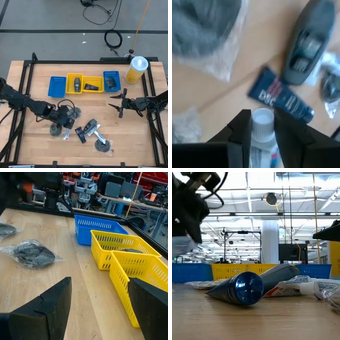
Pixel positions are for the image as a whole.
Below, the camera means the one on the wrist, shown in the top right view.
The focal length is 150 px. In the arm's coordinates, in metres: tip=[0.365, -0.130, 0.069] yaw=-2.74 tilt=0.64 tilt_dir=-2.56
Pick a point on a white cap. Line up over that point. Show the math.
White cap: at (261, 126)
Going straight down, the gripper lands at: (225, 94)
Error right in the picture: about -0.012 m, after correcting for the viewing angle (in raw pixels, the point is right of the landing spot)
Error up in the picture: about -0.002 m
Picture right, in the arm's axes = (cos(yaw), sin(yaw)) = (cos(-2.74), sin(-2.74)) = (-0.920, -0.391)
Picture up, in the arm's axes = (-sin(yaw), cos(yaw)) = (0.391, -0.920)
Move = error right * picture right + error up * picture up = -0.012 * (-0.920, -0.391) + (-0.002) * (0.391, -0.920) = (0.010, 0.007) m
Goal = tip + move = (0.365, -0.130) + (0.010, 0.007) = (0.375, -0.123) m
Length of the move = sqrt(0.010^2 + 0.007^2) = 0.012 m
Lined up already (within 0.02 m)? 0.012 < 0.02, so yes
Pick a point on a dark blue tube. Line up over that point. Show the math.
Dark blue tube: at (281, 95)
Going straight down, the gripper lands at: (225, 94)
Error right in the picture: about 0.072 m
Error up in the picture: about -0.012 m
Picture right, in the arm's axes = (cos(yaw), sin(yaw)) = (cos(-2.74), sin(-2.74)) = (-0.920, -0.391)
Picture up, in the arm's axes = (-sin(yaw), cos(yaw)) = (0.391, -0.920)
Move = error right * picture right + error up * picture up = 0.072 * (-0.920, -0.391) + (-0.012) * (0.391, -0.920) = (-0.071, -0.017) m
Goal = tip + move = (0.365, -0.130) + (-0.071, -0.017) = (0.294, -0.147) m
Length of the move = sqrt((-0.071)^2 + (-0.017)^2) = 0.073 m
Lined up already (within 0.02 m)? 0.073 >= 0.02, so no
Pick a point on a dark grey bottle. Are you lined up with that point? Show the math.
Dark grey bottle: at (309, 39)
Going straight down, the gripper lands at: (225, 94)
Error right in the picture: about 0.101 m
Error up in the picture: about 0.055 m
Picture right, in the arm's axes = (cos(yaw), sin(yaw)) = (cos(-2.74), sin(-2.74)) = (-0.920, -0.391)
Picture up, in the arm's axes = (-sin(yaw), cos(yaw)) = (0.391, -0.920)
Move = error right * picture right + error up * picture up = 0.101 * (-0.920, -0.391) + 0.055 * (0.391, -0.920) = (-0.071, -0.090) m
Goal = tip + move = (0.365, -0.130) + (-0.071, -0.090) = (0.294, -0.220) m
Length of the move = sqrt((-0.071)^2 + (-0.090)^2) = 0.115 m
Lined up (within 0.02 m)? 0.115 >= 0.02, so no
